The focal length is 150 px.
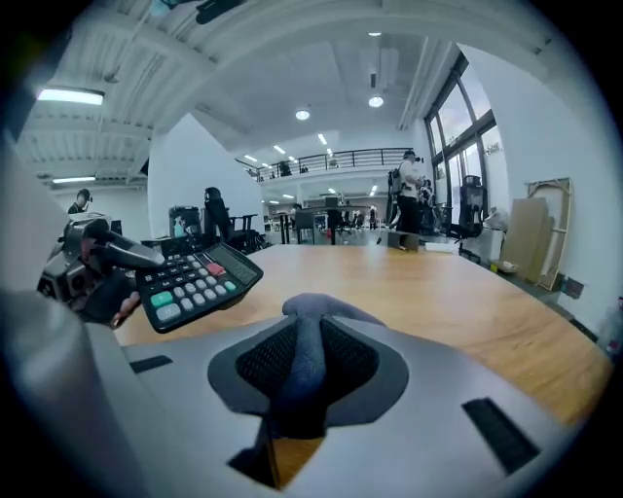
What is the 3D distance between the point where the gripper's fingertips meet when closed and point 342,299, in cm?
20.8

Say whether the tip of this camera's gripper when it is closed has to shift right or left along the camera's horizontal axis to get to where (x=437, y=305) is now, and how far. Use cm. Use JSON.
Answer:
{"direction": "right", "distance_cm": 25.1}

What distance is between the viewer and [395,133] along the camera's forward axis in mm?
4901

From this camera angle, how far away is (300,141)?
613.1 centimetres

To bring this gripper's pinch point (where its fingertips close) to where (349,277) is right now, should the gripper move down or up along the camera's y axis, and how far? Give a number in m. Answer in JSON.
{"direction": "down", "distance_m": 0.037}

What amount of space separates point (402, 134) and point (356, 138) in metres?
2.024

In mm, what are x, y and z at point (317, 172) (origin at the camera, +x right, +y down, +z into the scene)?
(295, -3278, 6178)

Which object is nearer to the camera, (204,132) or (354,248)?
(354,248)

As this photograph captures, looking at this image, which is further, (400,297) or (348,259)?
(348,259)

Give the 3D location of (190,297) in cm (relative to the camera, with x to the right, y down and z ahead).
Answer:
(-13.0, 5.6, 12.8)

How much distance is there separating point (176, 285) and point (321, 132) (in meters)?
7.619

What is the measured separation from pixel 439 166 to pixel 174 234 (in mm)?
6510

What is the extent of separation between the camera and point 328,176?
6163 mm

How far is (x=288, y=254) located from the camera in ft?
2.333

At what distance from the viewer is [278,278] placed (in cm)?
41.7

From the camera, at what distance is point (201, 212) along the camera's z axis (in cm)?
281.9

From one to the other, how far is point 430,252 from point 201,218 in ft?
12.506

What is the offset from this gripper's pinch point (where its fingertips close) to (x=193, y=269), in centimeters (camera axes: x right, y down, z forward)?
(-15.0, -2.1, 5.8)

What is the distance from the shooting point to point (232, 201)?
3919mm

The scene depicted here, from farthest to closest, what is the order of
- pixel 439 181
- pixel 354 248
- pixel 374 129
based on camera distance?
pixel 374 129, pixel 439 181, pixel 354 248

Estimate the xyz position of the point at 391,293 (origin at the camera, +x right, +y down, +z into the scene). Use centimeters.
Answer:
(17.8, 10.5, 29.4)

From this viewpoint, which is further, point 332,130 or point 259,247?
point 332,130

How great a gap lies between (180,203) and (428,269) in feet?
11.676

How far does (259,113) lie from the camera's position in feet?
15.372

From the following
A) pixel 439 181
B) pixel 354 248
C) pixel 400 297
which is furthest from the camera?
pixel 439 181

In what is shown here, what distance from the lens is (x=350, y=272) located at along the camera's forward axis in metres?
0.433

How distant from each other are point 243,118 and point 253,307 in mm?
7738
